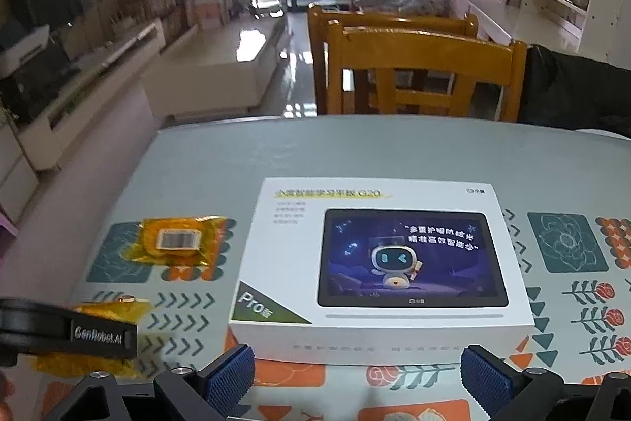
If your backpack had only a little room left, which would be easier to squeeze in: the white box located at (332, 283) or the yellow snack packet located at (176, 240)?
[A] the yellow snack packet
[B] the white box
[A]
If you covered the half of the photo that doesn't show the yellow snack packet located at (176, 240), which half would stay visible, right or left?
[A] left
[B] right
[A]
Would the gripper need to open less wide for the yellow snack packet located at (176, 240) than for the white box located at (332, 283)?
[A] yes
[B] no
[A]
